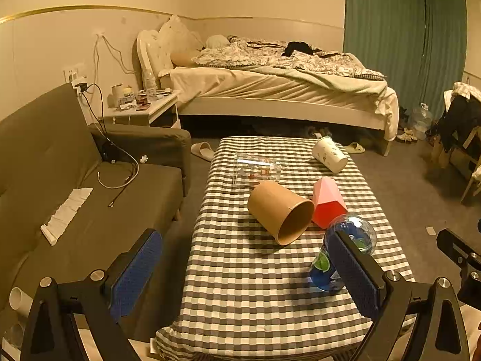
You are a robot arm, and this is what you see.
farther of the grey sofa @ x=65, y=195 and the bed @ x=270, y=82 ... The bed.
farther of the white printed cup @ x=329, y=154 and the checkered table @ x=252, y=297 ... The white printed cup.
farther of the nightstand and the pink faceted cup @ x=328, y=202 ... The nightstand.
